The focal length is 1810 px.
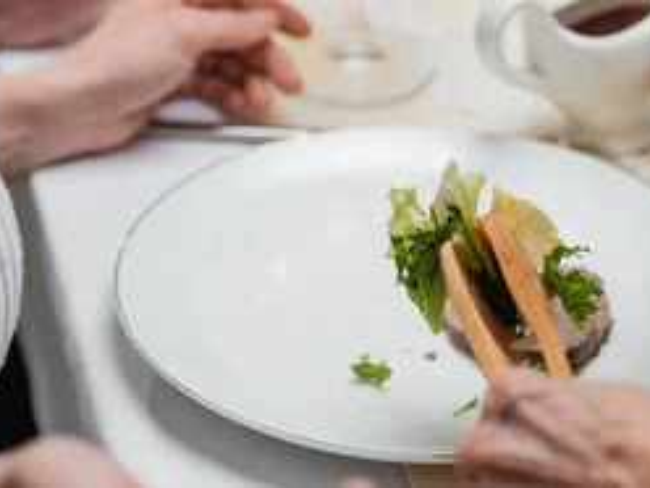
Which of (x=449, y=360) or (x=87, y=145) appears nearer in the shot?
(x=449, y=360)

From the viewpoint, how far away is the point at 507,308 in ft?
3.04

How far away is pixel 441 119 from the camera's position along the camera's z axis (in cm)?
124

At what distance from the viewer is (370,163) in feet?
3.75

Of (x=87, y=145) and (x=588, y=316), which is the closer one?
(x=588, y=316)

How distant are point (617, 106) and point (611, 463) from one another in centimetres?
52

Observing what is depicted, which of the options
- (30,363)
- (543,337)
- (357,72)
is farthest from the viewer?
(357,72)

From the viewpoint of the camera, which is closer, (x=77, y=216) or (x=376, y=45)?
(x=77, y=216)

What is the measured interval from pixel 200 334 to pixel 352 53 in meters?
0.41

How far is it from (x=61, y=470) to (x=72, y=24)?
719mm

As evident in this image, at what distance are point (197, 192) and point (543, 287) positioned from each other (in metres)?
0.25

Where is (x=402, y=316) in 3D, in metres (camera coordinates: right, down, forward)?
(0.04, 0.04, 1.00)

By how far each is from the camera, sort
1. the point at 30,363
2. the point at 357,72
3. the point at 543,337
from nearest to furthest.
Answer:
the point at 543,337
the point at 30,363
the point at 357,72

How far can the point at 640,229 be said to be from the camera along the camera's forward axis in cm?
106

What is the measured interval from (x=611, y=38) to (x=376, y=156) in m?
0.17

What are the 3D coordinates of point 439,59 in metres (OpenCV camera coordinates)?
(0.08, -0.13, 1.31)

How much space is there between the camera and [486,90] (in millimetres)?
1270

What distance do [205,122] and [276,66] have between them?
0.06m

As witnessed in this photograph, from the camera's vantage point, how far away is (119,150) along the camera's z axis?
3.88 ft

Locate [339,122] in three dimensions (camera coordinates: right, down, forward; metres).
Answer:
(0.01, -0.08, 1.24)

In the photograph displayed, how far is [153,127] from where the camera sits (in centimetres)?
121

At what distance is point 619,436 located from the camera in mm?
690

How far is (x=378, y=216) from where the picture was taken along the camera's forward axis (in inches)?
43.1
